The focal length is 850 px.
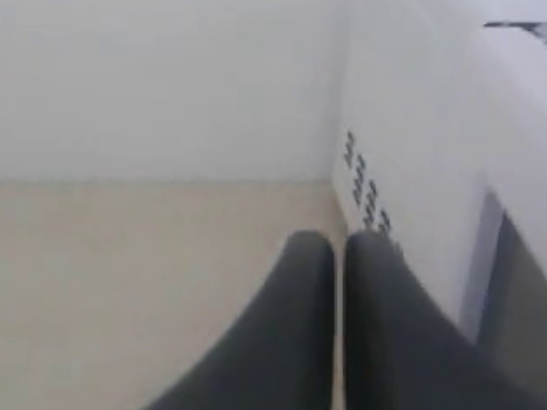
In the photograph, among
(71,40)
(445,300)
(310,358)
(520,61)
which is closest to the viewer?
(310,358)

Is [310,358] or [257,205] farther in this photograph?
[257,205]

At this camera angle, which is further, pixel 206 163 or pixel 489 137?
pixel 206 163

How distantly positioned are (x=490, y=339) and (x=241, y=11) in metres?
0.37

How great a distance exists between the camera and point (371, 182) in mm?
595

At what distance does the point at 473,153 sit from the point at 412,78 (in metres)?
0.12

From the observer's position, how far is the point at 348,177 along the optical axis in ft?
2.21

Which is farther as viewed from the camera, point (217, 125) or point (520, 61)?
point (217, 125)

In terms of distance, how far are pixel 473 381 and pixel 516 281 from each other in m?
0.29

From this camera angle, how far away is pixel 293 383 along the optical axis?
0.08 m

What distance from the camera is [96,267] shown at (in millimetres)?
647

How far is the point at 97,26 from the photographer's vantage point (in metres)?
0.66

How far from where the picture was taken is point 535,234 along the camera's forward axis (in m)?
0.32

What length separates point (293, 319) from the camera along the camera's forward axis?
9.2cm

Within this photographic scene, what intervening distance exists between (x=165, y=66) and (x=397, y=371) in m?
0.62

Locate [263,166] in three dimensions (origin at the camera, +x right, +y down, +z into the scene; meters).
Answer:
(-0.008, -0.033, 0.746)

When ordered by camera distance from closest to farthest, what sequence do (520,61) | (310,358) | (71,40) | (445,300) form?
1. (310,358)
2. (520,61)
3. (445,300)
4. (71,40)

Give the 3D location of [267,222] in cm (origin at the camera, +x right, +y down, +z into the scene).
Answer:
(-0.5, 1.4, 71.1)

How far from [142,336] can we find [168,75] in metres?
0.22

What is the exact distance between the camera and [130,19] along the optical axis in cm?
66.1

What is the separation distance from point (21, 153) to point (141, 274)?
160mm

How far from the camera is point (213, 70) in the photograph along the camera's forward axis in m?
0.69

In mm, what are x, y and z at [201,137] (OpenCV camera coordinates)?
(-61, -57, 724)
